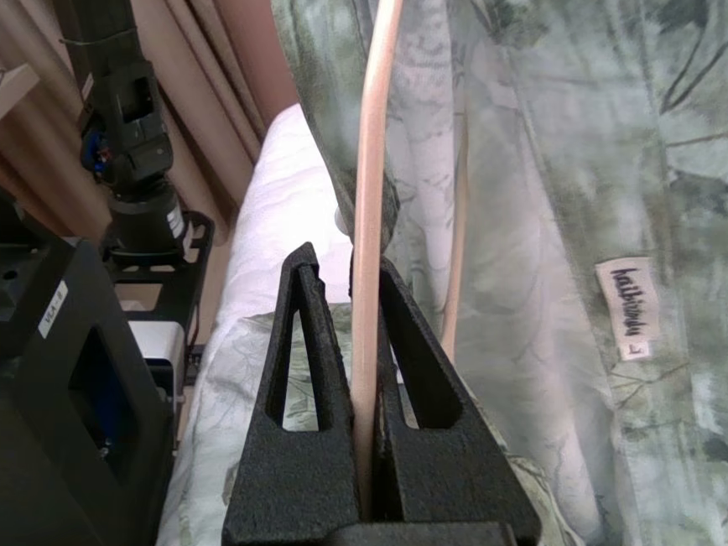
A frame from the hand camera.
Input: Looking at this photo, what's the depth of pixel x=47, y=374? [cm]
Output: It's about 29.5 centimetres away.
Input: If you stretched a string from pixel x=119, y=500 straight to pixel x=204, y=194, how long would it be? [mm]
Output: It's about 1442 millimetres.
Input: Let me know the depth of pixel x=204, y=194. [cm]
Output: About 172.7 centimetres from the camera.
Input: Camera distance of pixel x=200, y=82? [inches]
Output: Roughly 59.6 inches.
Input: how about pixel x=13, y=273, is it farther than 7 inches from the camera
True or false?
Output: true
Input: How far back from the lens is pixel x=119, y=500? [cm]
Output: Its depth is about 39.5 centimetres.
